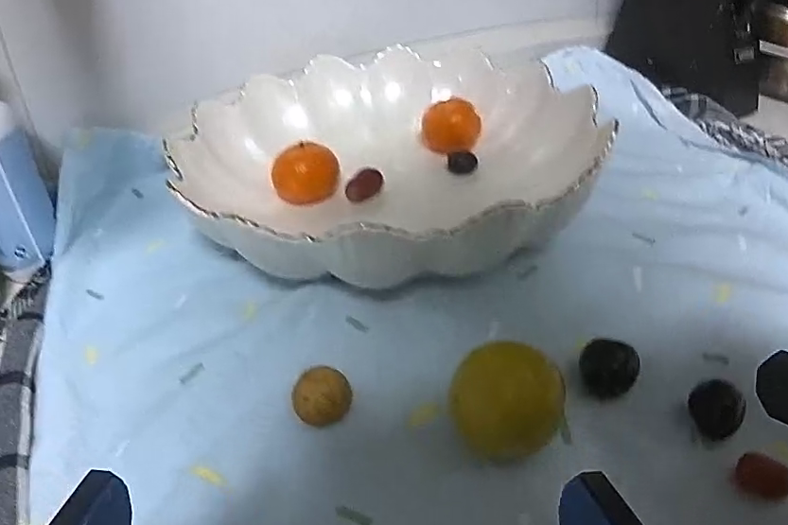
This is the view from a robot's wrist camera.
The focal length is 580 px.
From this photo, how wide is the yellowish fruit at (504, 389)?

4.5 centimeters

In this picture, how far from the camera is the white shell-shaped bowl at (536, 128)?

38.6 centimeters

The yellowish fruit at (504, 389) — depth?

21.1 centimeters

